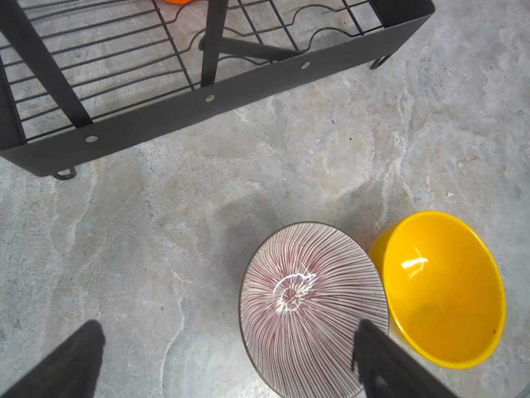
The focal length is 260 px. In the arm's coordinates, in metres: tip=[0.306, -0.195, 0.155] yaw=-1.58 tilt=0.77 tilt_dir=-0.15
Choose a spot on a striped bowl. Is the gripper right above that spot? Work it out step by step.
Striped bowl: pixel (309, 309)
Spot straight below the gripper: (204, 296)
Gap right in the picture ≈ 0.090 m
Gap up in the picture ≈ -0.011 m
Picture right, in the arm's axes = (cos(yaw), sin(yaw)) = (cos(-1.58), sin(-1.58)) = (-0.009, -1.000)
Picture up, in the arm's axes = (-sin(yaw), cos(yaw)) = (1.000, -0.009)
Move = gap right × picture right + gap up × picture up = 0.090 × (-0.009, -1.000) + (-0.011) × (1.000, -0.009) = (-0.012, -0.090) m
Target = tip + move = (0.306, -0.195) + (-0.012, -0.090) = (0.294, -0.285) m
Length of the move = √((-0.012)² + (-0.090)²) = 0.091 m
Lined up (within 0.02 m)? 0.091 ≥ 0.02, so no
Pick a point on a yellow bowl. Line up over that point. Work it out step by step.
Yellow bowl: pixel (442, 288)
Spot straight below the gripper: (204, 296)
Gap right in the picture ≈ 0.220 m
Gap up in the picture ≈ 0.003 m
Picture right, in the arm's axes = (cos(yaw), sin(yaw)) = (cos(-1.58), sin(-1.58)) = (-0.009, -1.000)
Picture up, in the arm's axes = (-sin(yaw), cos(yaw)) = (1.000, -0.009)
Move = gap right × picture right + gap up × picture up = 0.220 × (-0.009, -1.000) + 0.003 × (1.000, -0.009) = (0.001, -0.220) m
Target = tip + move = (0.306, -0.195) + (0.001, -0.220) = (0.307, -0.415) m
Length of the move = √(0.001² + (-0.220)²) = 0.220 m
Lined up before the move (within 0.02 m)? 0.220 ≥ 0.02, so no
